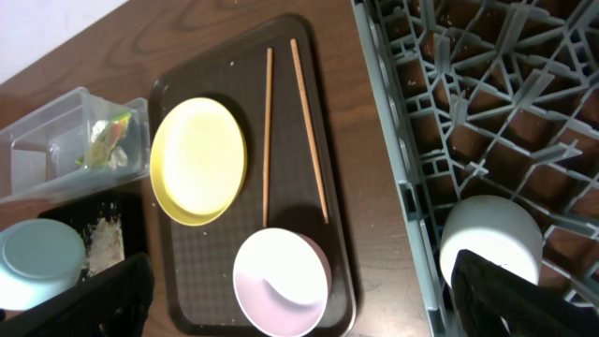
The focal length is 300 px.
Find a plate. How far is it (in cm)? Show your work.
Pixel: (199, 161)
Endpoints: (198, 97), (198, 226)
Size in the image = 226 − 97 = 129 px
True size ≈ 18.7 cm
Distance = focal length × true size / size in the image = 300 × 18.7 / 129 = 43.5 cm
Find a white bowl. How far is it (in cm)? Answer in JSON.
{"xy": [280, 280], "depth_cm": 38.3}
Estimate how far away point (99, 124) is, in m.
0.456
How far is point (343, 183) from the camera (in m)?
0.360
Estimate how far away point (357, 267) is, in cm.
34.6
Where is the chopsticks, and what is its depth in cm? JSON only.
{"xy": [267, 131], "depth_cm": 40.6}
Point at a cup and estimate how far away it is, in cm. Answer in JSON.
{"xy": [489, 238], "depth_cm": 19.9}
